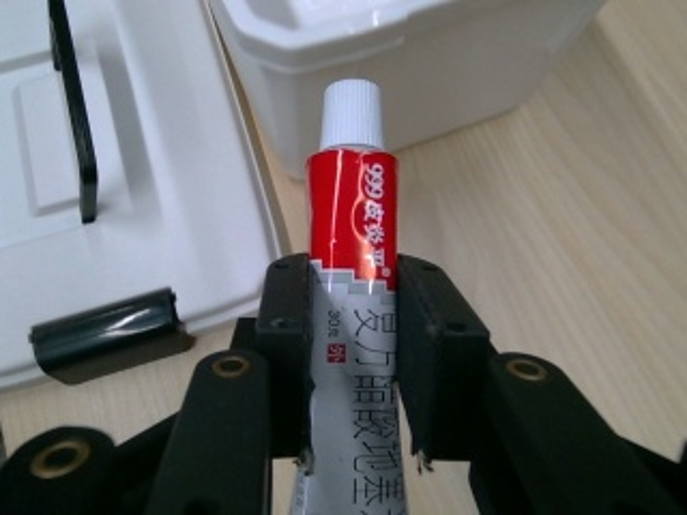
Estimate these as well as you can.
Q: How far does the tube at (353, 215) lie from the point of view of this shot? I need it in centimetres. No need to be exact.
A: 10 cm
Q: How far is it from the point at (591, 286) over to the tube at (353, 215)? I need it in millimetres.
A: 219 mm
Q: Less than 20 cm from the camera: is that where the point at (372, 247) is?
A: yes
